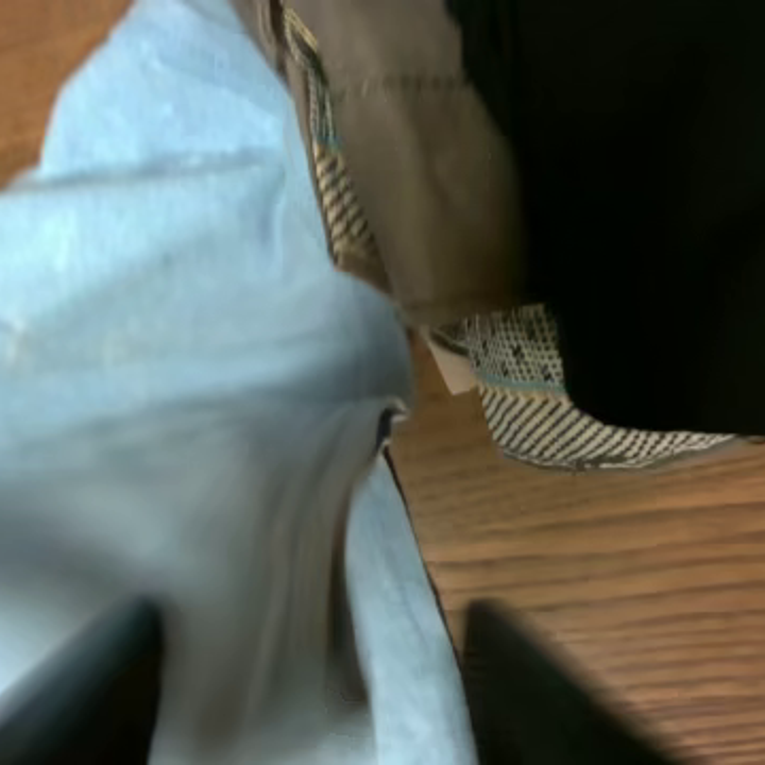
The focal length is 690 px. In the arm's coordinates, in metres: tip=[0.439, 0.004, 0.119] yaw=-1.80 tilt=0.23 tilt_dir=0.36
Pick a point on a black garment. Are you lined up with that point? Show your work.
Black garment: at (753, 137)
Spot straight below the gripper: (365, 399)
Gap right in the image ≈ 0.052 m
Gap up in the image ≈ 0.066 m
Image right, in the arm's axes = (cos(yaw), sin(yaw)) = (cos(-1.80), sin(-1.80)) = (-0.227, -0.974)
Image up, in the arm's axes = (-sin(yaw), cos(yaw)) = (0.974, -0.227)
Move = gap right × image right + gap up × image up = 0.052 × (-0.227, -0.974) + 0.066 × (0.974, -0.227) = (0.052, -0.066) m
Target = tip + move = (0.439, 0.004) + (0.052, -0.066) = (0.491, -0.062) m
Length of the move = √(0.052² + (-0.066)²) = 0.084 m
Lined up (within 0.02 m)? 0.084 ≥ 0.02, so no
